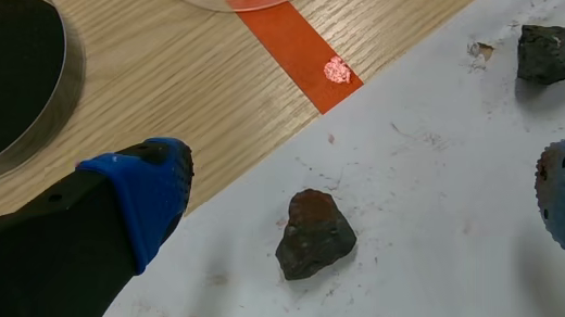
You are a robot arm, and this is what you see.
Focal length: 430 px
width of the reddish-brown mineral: 0.9in
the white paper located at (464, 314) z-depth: 5.3in
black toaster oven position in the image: not visible
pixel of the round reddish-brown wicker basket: no round reddish-brown wicker basket in this image
